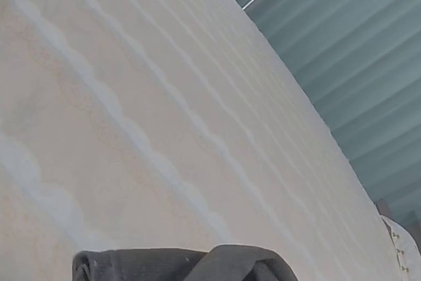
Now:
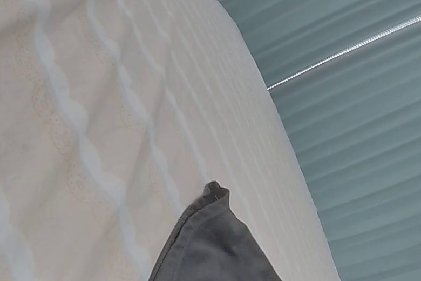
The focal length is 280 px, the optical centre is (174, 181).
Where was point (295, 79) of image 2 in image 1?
out of view
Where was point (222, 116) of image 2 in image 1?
[161, 22]
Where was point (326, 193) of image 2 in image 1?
[338, 108]
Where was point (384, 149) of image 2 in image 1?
[392, 46]
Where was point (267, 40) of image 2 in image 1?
out of view
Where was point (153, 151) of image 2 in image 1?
out of view
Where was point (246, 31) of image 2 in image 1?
out of view
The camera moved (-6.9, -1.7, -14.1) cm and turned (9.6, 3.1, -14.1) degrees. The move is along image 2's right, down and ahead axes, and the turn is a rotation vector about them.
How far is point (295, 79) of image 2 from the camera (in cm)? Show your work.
Match in image 1: out of view, so can't triangulate
Estimated depth: about 142.3 cm
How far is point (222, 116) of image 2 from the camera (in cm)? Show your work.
Match in image 1: (161, 22)
Lens distortion: too large to triangulate
Estimated depth: about 43.6 cm
